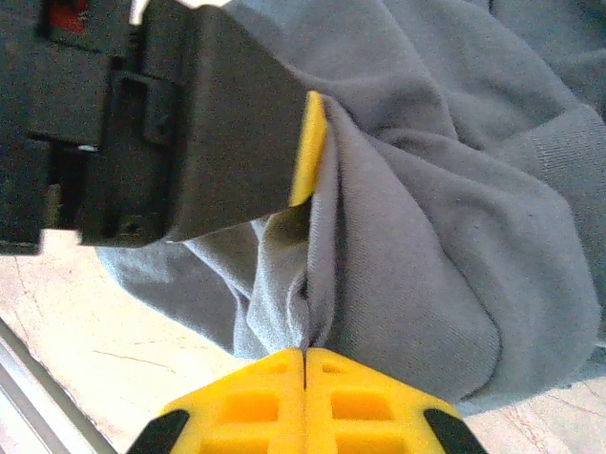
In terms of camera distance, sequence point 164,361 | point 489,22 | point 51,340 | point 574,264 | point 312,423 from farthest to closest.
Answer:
1. point 51,340
2. point 164,361
3. point 489,22
4. point 574,264
5. point 312,423

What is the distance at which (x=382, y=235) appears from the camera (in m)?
0.10

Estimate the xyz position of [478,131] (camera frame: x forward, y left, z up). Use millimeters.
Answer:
(151, -71, 39)

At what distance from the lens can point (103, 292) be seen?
9.32 inches

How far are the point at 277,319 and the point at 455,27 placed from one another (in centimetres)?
15.1

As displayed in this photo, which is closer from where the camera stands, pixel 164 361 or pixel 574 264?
pixel 574 264

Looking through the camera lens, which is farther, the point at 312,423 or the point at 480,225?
the point at 480,225

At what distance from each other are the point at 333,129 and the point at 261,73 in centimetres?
3.3

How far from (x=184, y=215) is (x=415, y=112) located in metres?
0.10

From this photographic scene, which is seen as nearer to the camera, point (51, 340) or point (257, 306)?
point (257, 306)

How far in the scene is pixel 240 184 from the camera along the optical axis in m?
0.10

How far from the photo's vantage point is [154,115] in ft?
0.27

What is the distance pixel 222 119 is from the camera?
0.291 ft

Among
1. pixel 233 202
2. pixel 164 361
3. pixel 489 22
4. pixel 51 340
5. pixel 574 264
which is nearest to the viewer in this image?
pixel 233 202

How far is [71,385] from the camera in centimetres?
22.2

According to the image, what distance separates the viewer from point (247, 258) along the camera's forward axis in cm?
14.5

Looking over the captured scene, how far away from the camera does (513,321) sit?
106 millimetres

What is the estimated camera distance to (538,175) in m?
0.14

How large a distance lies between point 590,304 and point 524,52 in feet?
0.35

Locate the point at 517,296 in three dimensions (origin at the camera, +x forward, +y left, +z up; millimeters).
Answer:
(111, -64, -21)

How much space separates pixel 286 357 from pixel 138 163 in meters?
0.06

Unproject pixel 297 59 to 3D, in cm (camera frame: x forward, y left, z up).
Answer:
(16.9, 0.3, 7.6)

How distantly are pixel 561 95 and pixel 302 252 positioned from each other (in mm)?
132
